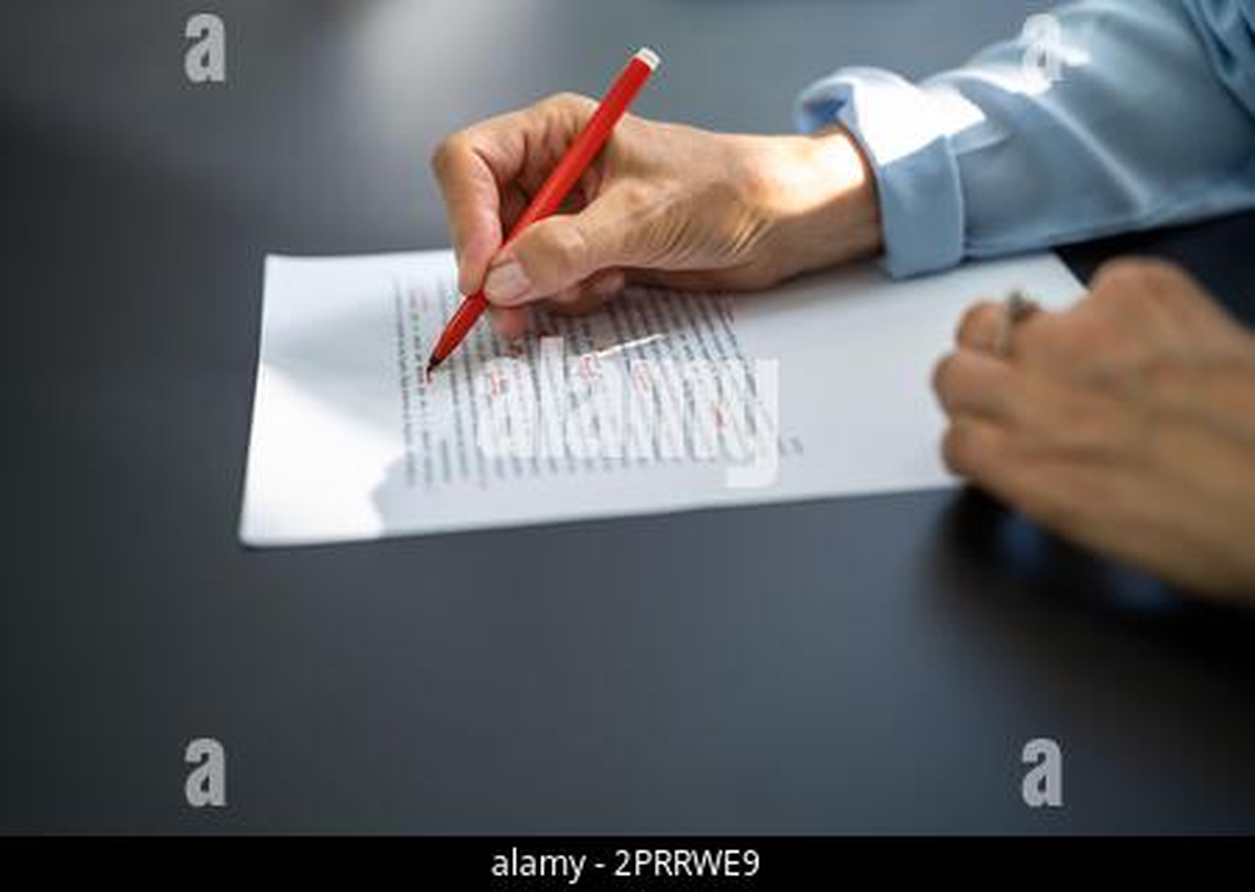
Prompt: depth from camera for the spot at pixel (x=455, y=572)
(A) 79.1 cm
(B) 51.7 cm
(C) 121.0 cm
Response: A

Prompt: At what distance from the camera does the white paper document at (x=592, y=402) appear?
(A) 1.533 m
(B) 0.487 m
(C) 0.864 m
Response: C

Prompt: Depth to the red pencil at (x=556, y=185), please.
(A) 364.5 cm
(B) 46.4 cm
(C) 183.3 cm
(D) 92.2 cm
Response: D

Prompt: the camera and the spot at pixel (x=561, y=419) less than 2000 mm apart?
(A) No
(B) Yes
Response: B

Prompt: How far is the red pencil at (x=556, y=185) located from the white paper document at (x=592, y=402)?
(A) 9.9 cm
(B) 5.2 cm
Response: A

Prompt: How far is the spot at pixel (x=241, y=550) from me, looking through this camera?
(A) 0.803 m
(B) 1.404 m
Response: A

